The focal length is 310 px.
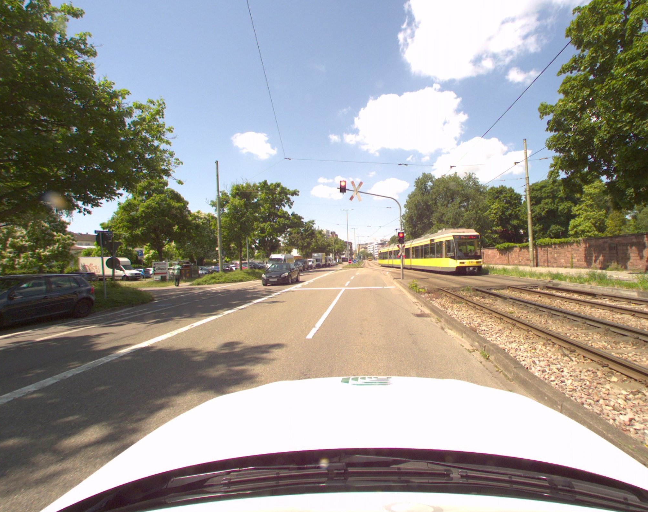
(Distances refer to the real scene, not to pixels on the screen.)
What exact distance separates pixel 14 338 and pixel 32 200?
6079 millimetres

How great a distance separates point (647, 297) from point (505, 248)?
77.0ft

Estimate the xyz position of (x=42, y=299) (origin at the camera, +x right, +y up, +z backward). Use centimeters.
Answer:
(-817, -127, -1030)

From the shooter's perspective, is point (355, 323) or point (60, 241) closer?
point (355, 323)

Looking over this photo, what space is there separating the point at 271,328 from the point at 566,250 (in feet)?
76.1

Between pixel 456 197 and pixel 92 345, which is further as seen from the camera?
pixel 456 197

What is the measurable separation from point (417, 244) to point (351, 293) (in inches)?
725

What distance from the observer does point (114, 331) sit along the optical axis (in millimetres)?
8124

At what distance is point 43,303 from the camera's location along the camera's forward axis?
1044cm

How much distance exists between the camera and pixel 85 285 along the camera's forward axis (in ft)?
39.0

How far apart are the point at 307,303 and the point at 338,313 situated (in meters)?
2.54

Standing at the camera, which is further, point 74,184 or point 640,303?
point 74,184

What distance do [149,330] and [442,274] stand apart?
2030 centimetres

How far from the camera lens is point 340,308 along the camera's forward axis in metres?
9.78

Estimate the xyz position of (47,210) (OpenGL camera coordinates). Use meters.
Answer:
(-9.61, 1.58, -12.33)

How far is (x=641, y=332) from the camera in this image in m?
4.74

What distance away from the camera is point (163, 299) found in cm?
1689

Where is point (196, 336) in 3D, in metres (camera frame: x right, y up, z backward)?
(-2.55, -1.62, -6.75)

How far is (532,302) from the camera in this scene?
9.12 m

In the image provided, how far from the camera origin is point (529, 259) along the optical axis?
25.8 m

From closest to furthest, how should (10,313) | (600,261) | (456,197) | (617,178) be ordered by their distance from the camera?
(10,313) → (617,178) → (600,261) → (456,197)

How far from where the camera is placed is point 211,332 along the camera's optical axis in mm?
7136

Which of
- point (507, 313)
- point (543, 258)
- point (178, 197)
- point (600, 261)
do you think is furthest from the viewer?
point (178, 197)
